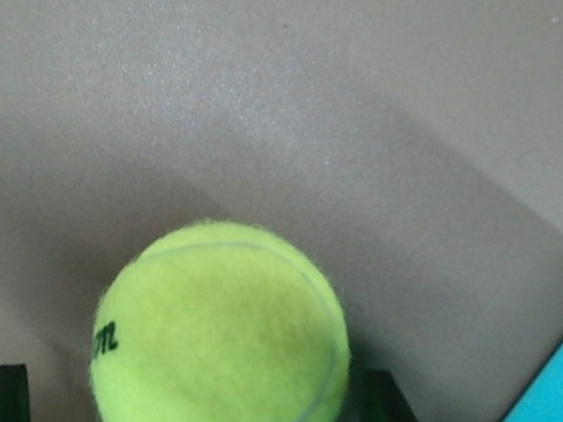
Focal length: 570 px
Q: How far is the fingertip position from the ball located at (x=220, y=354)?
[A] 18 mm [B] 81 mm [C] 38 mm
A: [C] 38 mm
